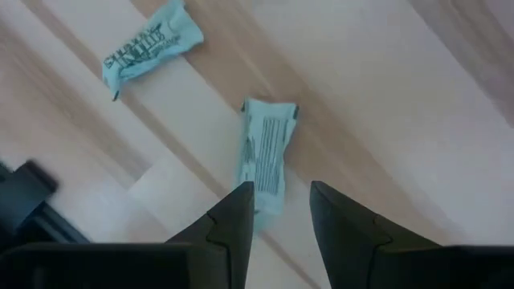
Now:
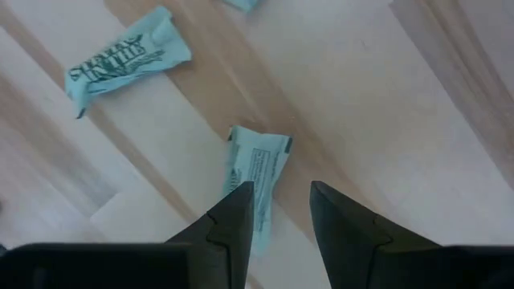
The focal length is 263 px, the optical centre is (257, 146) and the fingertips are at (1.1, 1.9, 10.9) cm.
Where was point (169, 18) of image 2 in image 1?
[182, 6]
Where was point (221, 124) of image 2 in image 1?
[235, 99]
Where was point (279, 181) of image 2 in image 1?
[290, 145]
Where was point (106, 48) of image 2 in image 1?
[132, 38]
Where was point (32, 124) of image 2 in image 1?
[77, 109]
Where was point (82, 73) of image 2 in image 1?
[114, 61]
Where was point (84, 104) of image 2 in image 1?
[118, 88]
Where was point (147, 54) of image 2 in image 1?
[166, 40]
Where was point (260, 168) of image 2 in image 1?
[272, 134]
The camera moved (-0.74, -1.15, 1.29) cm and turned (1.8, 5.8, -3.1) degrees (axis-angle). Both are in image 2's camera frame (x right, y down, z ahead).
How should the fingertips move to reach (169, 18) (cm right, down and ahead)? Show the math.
Same point in image 1: (182, 6)
Lens distortion: small
Corrected for the turn = (182, 6) rotated by (-1.8, -5.8, 3.1) degrees = (162, 7)
Shift in y = 7 - 18 = -11 px
Pixels from centre = 7 - 146 = -139 px
Depth = (focal length * move down - pixels from centre * move ahead) / shift = (263 * (-1.15) - (-139) * 1.29) / (-11) = (-302.45 - (-179.31)) / (-11) = -123.14 / (-11) = 11.2 cm
Right of the camera: about -3.8 cm
Down from the camera: about -5.6 cm
Offset = (right, down, depth) - fingertips = (-3.8, -5.6, 11.2) - (1.1, 1.9, 10.9) = (-4.9, -7.5, 0.3) cm
Between the fingers? no
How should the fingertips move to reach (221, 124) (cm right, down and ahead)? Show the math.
Same point in image 1: (235, 99)
Lens distortion: small
Corrected for the turn = (235, 99) rotated by (-1.8, -5.8, 3.1) degrees = (210, 105)
Shift in y = 105 - 124 = -19 px
Pixels from centre = 105 - 146 = -41 px
Depth = (focal length * move down - pixels from centre * move ahead) / shift = (263 * (-1.15) - (-41) * 1.29) / (-19) = (-302.45 - (-52.89)) / (-19) = -249.56 / (-19) = 13.1 cm
Right of the camera = (x - centre x) * depth / focal length = (221 - 257) * 13.1 / 263 = -1.8 cm
Down from the camera = (y - centre y) * depth / focal length = (124 - 146) * 13.1 / 263 = -1.1 cm
Offset = (right, down, depth) - fingertips = (-1.8, -1.1, 13.1) - (1.1, 1.9, 10.9) = (-2.9, -3.0, 2.2) cm
Between the fingers? no
